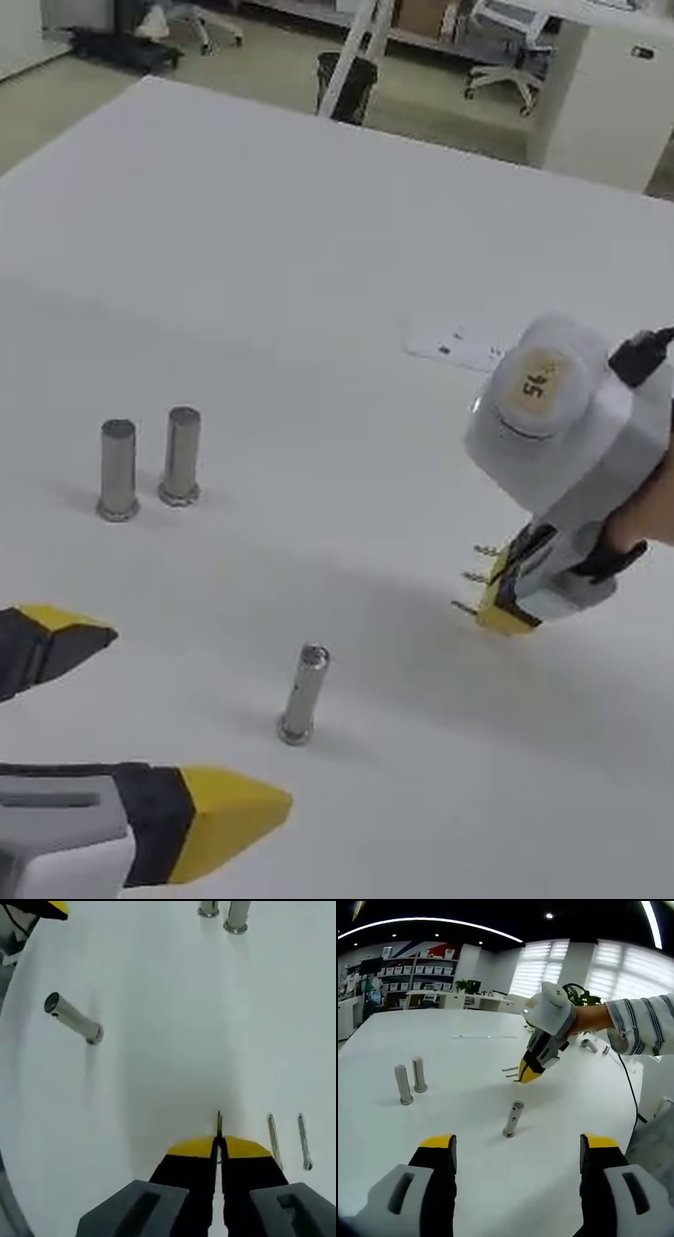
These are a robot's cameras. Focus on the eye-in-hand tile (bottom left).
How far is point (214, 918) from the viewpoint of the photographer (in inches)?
6.56

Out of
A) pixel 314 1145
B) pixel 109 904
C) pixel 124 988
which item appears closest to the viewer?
pixel 314 1145

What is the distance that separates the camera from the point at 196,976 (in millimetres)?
157

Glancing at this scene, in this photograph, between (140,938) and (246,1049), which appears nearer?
(246,1049)

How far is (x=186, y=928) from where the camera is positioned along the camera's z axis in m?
0.168

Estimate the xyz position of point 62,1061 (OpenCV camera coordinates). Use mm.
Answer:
(-99, -5, 163)

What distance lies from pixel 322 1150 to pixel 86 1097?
20.5cm

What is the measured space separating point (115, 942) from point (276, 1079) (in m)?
0.211

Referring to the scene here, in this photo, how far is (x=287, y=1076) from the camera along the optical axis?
13.3 centimetres

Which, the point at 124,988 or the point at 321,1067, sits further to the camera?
the point at 124,988

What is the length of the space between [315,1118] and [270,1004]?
0.351 ft

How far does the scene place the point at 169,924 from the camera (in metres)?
0.173

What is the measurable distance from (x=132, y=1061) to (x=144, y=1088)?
24 mm

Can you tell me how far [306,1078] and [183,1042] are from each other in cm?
10.5

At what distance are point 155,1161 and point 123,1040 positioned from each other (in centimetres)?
9.8

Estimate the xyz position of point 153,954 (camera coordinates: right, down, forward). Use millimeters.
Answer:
(-19, -109, 167)

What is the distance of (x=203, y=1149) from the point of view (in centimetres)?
9.4

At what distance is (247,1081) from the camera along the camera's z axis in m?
0.137

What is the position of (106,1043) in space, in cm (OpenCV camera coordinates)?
(-5.2, -2.0, 15.9)

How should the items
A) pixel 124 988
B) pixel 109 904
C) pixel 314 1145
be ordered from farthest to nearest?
pixel 109 904 > pixel 124 988 > pixel 314 1145

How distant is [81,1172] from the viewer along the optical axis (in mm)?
146

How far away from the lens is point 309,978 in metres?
0.141

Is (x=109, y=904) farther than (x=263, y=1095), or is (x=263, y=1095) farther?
(x=109, y=904)
